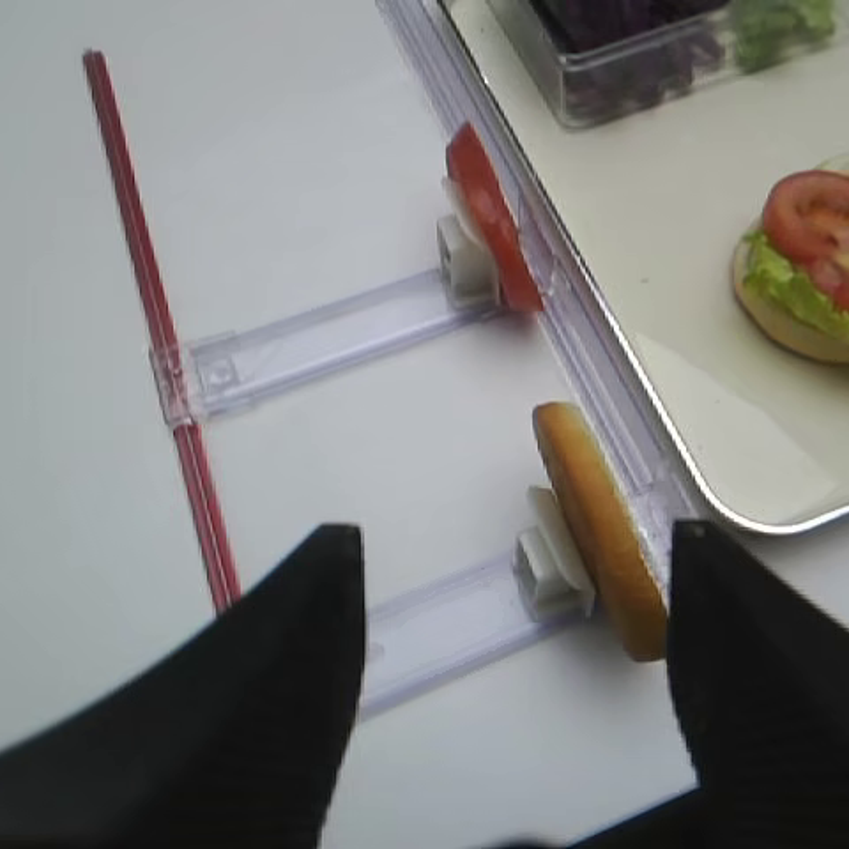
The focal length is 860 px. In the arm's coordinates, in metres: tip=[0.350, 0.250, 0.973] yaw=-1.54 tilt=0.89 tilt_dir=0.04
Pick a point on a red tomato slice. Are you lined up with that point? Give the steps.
Red tomato slice: at (467, 163)
Going straight down, the gripper lands at: (517, 761)
Error right in the picture ≈ -0.017 m
Error up in the picture ≈ 0.218 m
Picture right, in the arm's axes = (cos(yaw), sin(yaw)) = (cos(-1.54), sin(-1.54)) = (0.031, -1.000)
Picture up, in the arm's axes = (-sin(yaw), cos(yaw)) = (1.000, 0.031)
Move = error right × picture right + error up × picture up = -0.017 × (0.031, -1.000) + 0.218 × (1.000, 0.031) = (0.217, 0.024) m
Goal = tip + move = (0.350, 0.250) + (0.217, 0.024) = (0.567, 0.274) m
Distance to move = √(0.217² + 0.024²) = 0.218 m
Lined up (within 0.02 m)? 0.218 ≥ 0.02, so no
